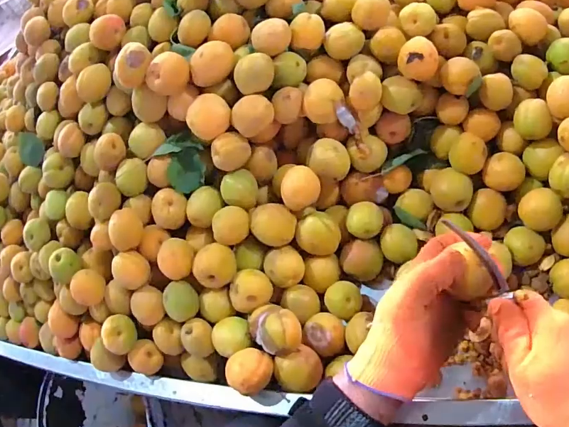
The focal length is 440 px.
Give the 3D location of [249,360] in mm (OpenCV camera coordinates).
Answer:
(-40, 143, 420)

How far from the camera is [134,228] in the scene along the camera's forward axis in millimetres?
487

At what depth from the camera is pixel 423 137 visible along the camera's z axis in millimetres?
505

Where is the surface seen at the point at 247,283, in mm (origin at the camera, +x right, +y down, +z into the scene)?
(-41, 73, 466)

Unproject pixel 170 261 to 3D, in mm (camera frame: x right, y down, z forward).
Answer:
(-129, 49, 471)

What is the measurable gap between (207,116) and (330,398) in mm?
310

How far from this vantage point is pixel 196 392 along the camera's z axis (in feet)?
1.541

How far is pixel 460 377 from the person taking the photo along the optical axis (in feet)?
1.350

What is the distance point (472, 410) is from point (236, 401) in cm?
24.6

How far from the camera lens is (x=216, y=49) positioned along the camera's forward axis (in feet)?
1.505

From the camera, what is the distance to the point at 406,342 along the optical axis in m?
0.305

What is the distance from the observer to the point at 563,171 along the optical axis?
38.3cm

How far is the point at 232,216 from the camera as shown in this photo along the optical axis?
473 mm

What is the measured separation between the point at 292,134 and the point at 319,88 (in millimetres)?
99

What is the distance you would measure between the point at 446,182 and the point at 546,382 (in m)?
0.266

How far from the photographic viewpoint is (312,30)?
47.1cm

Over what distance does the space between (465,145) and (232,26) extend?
306 millimetres
